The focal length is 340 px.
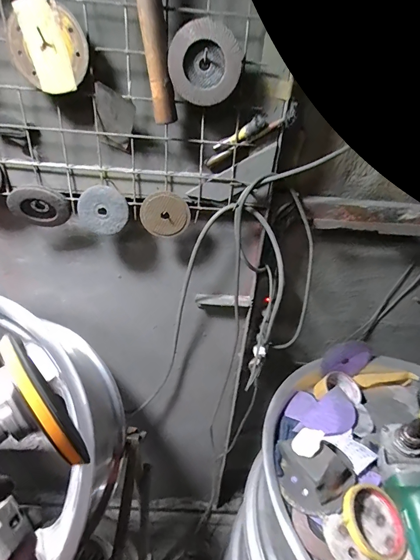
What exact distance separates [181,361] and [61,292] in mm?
326

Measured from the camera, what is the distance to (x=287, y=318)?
2.815 ft

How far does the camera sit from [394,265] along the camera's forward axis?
779 mm

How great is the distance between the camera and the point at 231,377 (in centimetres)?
86.9

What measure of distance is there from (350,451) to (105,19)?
0.734 meters

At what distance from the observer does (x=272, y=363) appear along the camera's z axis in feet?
3.144

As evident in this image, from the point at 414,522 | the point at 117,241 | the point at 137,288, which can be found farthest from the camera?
the point at 137,288

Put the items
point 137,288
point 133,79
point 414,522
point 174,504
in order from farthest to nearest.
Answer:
point 174,504 > point 137,288 > point 133,79 > point 414,522

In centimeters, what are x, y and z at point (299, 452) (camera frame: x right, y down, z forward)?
(13.5, 26.2, 51.7)

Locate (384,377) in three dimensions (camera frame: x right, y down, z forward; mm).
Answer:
(371, 208, 724)

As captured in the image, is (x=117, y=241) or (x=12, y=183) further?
(x=117, y=241)

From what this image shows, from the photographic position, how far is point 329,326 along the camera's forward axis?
0.872 m

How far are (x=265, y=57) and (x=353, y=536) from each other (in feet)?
2.200

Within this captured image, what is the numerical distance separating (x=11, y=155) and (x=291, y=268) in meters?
0.590

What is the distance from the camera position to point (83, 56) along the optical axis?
47.7 centimetres

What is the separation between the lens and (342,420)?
59.6 cm

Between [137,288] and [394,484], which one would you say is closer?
[394,484]

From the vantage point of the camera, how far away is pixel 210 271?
2.321 ft

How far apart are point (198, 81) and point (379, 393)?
2.217ft

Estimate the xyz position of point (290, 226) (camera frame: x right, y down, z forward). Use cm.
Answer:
(16.2, -10.8, 68.9)

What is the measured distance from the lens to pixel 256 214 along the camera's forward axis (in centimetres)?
60.9

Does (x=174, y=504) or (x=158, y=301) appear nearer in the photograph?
(x=158, y=301)

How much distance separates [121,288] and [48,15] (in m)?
0.476
